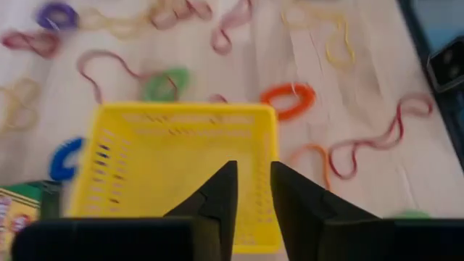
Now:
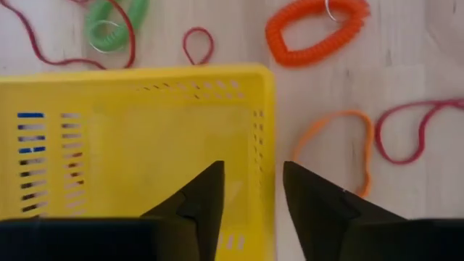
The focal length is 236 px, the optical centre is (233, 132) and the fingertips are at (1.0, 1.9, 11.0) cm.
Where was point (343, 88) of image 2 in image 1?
[307, 133]
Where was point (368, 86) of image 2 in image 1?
[321, 132]
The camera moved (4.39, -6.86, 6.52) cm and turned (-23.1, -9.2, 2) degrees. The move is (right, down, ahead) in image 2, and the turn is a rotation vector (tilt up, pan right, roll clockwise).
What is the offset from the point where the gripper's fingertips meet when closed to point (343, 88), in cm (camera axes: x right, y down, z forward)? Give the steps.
Match in image 1: (307, 133)
Lens distortion: small
With the camera's turn undone = (307, 133) rotated by (23.1, 9.2, -2) degrees = (359, 25)
Shift in y = 25 - 88 = -63 px
Pixels from centre = 25 - 132 = -107 px
Depth = (focal length * move down - pixels from centre * move ahead) / shift = (236 * (-6.86) - (-107) * 6.52) / (-63) = (-1618.96 - (-697.64)) / (-63) = -921.32 / (-63) = 14.6 cm
Right of the camera = (x - centre x) * depth / focal length = (343 - 233) * 14.6 / 236 = 6.8 cm
Down from the camera = (y - centre y) * depth / focal length = (88 - 132) * 14.6 / 236 = -2.7 cm
From the fingertips = (right, down, depth) - fingertips = (6.8, -2.7, 14.6) - (1.0, 1.9, 11.0) = (5.8, -4.6, 3.6) cm
Would the fingertips close on that exact spot? no
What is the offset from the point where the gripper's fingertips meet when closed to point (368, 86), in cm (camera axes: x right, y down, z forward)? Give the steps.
Match in image 1: (321, 132)
Lens distortion: small
With the camera's turn undone = (321, 132) rotated by (23.1, 9.2, -2) degrees = (377, 22)
Shift in y = 22 - 86 = -64 px
Pixels from centre = 22 - 132 = -110 px
Depth = (focal length * move down - pixels from centre * move ahead) / shift = (236 * (-6.86) - (-110) * 6.52) / (-64) = (-1618.96 - (-717.2)) / (-64) = -901.76 / (-64) = 14.1 cm
Right of the camera = (x - centre x) * depth / focal length = (368 - 233) * 14.1 / 236 = 8.1 cm
Down from the camera = (y - centre y) * depth / focal length = (86 - 132) * 14.1 / 236 = -2.7 cm
From the fingertips = (right, down, depth) - fingertips = (8.1, -2.7, 14.1) - (1.0, 1.9, 11.0) = (7.1, -4.6, 3.1) cm
Would the fingertips close on that exact spot? no
